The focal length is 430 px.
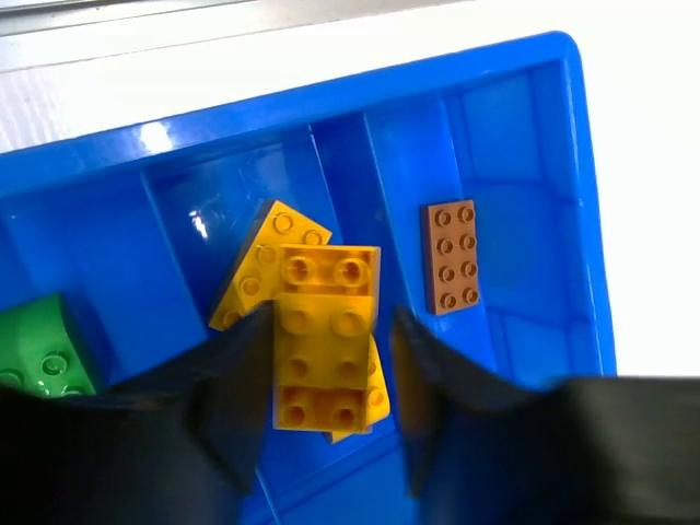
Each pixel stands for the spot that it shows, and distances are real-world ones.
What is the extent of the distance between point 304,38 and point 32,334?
17.7 cm

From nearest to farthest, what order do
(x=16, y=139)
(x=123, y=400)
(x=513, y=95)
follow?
1. (x=123, y=400)
2. (x=16, y=139)
3. (x=513, y=95)

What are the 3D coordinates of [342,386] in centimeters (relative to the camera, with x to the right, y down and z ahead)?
(-0.2, 3.9, 13.9)

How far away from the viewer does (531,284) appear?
9.09 inches

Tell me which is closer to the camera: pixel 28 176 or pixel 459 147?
pixel 28 176

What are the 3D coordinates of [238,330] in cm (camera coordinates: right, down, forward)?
(-3.0, 1.7, 11.5)

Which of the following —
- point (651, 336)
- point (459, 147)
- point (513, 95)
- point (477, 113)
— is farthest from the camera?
point (651, 336)

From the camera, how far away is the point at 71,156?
0.106m

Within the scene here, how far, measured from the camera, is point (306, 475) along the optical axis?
235 mm

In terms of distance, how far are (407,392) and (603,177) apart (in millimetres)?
283

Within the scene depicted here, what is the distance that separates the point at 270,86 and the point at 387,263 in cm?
10.3

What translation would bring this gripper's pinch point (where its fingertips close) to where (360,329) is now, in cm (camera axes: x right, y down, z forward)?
(0.9, 0.3, -1.3)

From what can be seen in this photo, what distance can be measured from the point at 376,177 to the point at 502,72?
0.061m

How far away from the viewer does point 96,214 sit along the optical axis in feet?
0.588

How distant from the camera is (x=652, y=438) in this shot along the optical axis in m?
0.031

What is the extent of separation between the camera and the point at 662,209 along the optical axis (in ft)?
1.127

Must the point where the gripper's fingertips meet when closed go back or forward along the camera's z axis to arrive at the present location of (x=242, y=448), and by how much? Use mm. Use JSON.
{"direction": "back", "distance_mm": 43}

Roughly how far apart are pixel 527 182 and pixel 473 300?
78 millimetres

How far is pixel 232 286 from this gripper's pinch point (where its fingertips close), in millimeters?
62

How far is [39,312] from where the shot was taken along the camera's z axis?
16.7 cm

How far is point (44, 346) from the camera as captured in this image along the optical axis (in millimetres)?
163

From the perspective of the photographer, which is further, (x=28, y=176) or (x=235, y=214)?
(x=235, y=214)

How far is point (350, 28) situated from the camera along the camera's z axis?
0.723 ft

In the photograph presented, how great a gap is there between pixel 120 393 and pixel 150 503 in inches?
0.71

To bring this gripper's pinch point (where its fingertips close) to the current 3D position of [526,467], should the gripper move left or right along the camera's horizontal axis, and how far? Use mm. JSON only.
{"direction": "right", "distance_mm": 24}

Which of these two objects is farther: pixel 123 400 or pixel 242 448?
pixel 242 448

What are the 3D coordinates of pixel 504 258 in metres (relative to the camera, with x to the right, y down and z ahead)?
(0.087, -0.004, 0.242)
